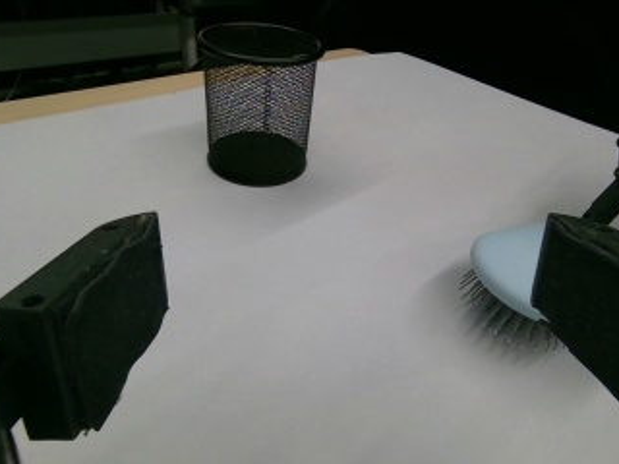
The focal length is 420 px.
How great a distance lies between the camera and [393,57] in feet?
2.126

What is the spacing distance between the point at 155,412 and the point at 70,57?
1692 millimetres

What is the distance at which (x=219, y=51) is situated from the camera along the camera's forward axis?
0.270 metres

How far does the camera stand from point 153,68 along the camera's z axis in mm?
2092

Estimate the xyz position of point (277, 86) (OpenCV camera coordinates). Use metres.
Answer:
(-0.021, -0.098, 0.281)

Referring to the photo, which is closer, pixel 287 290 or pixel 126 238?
pixel 126 238

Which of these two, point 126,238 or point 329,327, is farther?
point 329,327

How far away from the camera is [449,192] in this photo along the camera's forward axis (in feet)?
1.163

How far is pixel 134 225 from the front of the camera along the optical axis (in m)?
0.086

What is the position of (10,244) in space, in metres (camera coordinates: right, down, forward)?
(-0.178, 0.008, 0.255)

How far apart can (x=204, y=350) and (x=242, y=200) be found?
5.19 inches

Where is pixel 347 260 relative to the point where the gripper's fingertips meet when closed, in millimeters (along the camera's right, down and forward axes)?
(11, 16, 164)

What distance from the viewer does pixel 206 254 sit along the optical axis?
266mm

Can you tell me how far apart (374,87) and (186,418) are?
45.7cm

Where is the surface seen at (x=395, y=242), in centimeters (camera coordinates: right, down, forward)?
(6.1, 0.7, 29.3)

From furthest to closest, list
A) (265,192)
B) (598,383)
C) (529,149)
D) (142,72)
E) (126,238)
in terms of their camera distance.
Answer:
(142,72), (529,149), (265,192), (598,383), (126,238)

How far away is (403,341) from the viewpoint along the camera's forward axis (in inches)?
8.98

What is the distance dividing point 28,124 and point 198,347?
28.6 centimetres

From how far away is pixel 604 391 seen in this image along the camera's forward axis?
0.709 feet

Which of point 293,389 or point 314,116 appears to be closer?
point 293,389

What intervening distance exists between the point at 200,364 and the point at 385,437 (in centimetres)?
9.4

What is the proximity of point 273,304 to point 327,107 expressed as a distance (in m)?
0.291

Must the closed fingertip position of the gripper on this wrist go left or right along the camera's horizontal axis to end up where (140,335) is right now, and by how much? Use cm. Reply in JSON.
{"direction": "left", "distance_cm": 4.6}

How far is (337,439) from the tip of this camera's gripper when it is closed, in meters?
0.115

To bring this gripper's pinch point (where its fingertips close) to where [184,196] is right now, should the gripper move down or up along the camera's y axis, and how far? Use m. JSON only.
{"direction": "up", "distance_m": 0.028}

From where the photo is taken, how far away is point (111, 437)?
0.575 feet

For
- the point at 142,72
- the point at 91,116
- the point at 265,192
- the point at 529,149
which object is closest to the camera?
the point at 265,192
